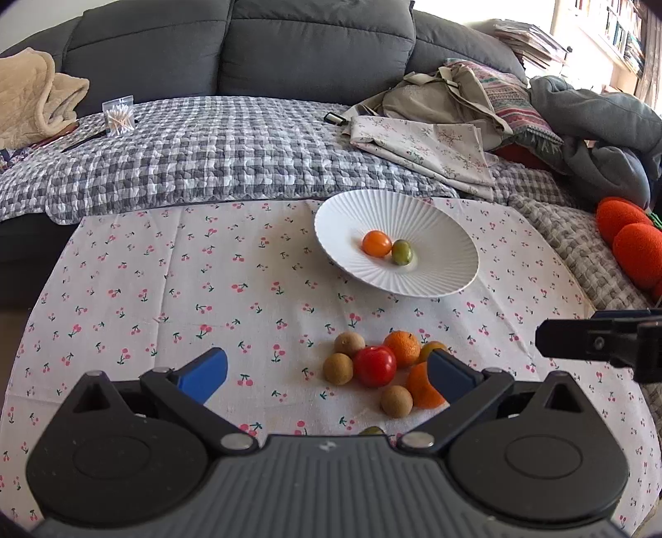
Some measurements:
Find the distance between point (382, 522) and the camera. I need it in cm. 3.9
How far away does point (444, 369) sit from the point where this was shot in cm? 11.5
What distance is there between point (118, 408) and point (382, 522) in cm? 6.9
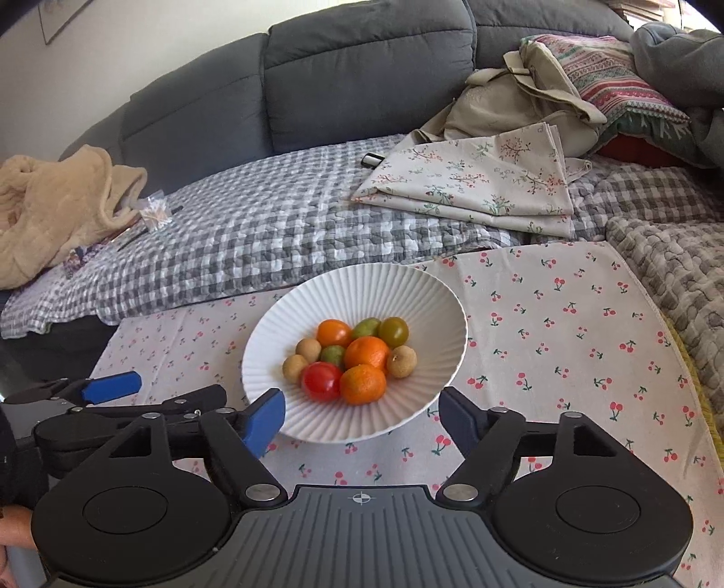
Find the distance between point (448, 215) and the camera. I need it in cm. 42.1
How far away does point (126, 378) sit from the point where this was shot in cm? 20.2
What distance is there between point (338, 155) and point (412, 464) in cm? 68.4
